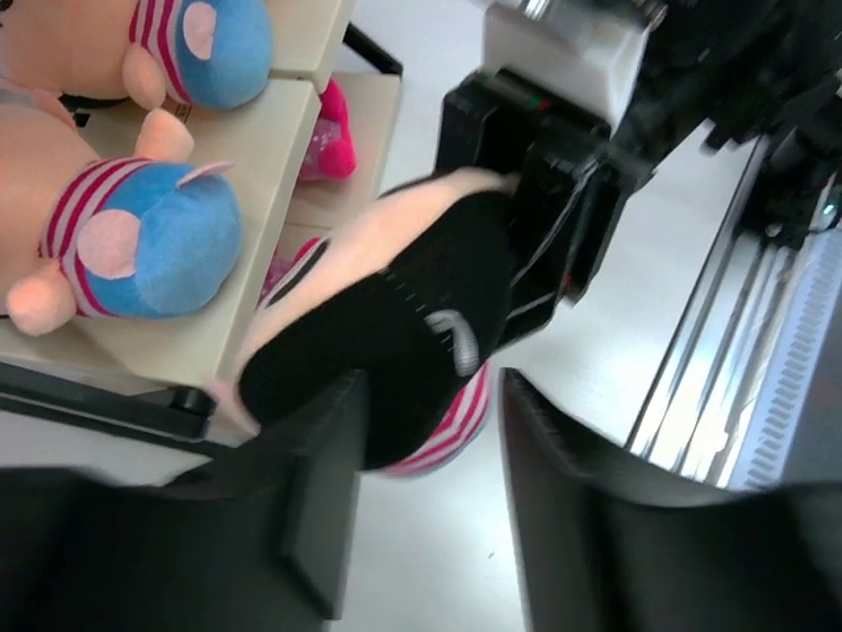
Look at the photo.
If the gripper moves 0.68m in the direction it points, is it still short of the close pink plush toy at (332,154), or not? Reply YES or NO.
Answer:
NO
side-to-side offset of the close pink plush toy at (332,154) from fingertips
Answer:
0.103m to the left
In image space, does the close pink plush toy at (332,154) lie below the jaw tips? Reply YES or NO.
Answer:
NO
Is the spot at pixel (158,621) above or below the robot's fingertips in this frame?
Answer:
below
